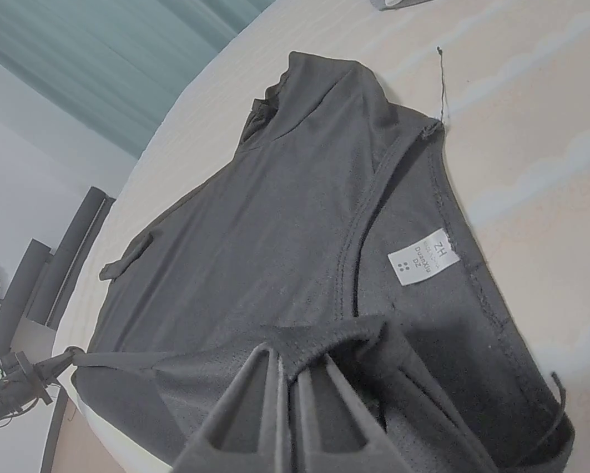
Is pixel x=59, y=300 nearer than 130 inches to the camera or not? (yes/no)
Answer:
Yes.
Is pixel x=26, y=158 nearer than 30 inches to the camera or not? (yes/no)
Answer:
No.
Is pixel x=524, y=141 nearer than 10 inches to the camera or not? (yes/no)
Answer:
Yes.
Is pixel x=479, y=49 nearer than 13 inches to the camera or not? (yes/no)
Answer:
Yes.
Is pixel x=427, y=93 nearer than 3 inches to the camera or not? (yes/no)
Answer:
No.
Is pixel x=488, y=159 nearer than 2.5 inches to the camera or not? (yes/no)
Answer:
No.
